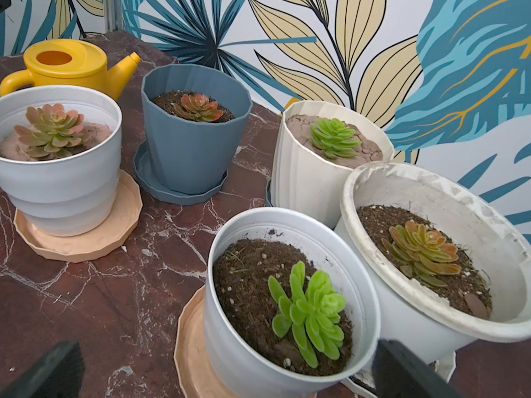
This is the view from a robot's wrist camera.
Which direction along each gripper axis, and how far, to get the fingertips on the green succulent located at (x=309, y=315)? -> 56 mm right, 88 mm down, 92 mm forward
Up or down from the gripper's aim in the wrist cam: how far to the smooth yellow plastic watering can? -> 38 mm up
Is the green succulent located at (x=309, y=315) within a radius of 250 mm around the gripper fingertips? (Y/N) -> Y
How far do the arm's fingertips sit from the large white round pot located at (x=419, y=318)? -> 195 mm
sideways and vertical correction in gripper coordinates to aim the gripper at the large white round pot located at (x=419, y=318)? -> 139 mm right, 96 mm down
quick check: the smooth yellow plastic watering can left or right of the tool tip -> left
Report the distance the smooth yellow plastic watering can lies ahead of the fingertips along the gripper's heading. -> 357 mm
